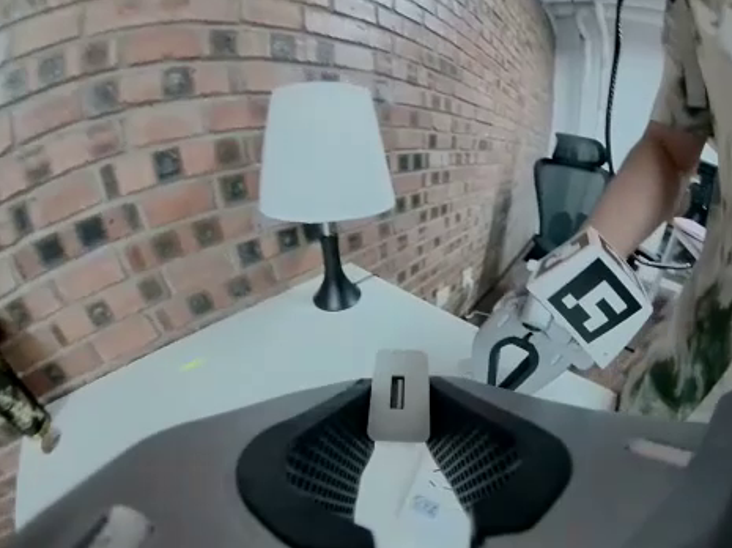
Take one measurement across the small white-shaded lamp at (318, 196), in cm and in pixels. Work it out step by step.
True span: about 18.0 cm
Endpoints: (260, 196), (392, 196)
Span in pixels = 392 - 260 = 132 px
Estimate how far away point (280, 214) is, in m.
0.281
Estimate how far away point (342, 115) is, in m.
0.265
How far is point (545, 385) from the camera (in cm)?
20.2
